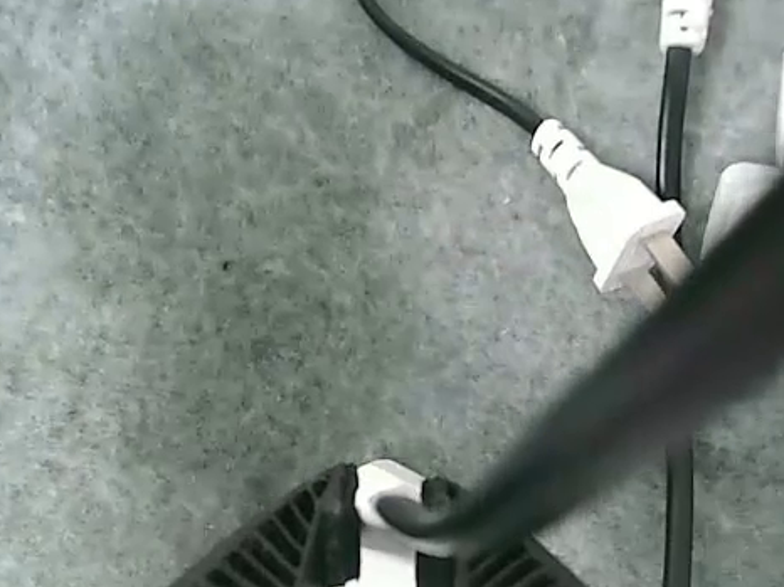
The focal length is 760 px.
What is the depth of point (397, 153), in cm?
18.5
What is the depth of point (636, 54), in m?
0.173
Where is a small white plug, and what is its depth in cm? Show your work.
Position in the image: (682, 26)
Edge pixels: (662, 12), (710, 12)
Apparent size = 710 - 662 = 48 px
Actual size ≈ 1.0 cm
Distance from the camera = focal length · actual size / apparent size = 760 · 1.0 / 48 = 15.8 cm
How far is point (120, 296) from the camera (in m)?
0.200
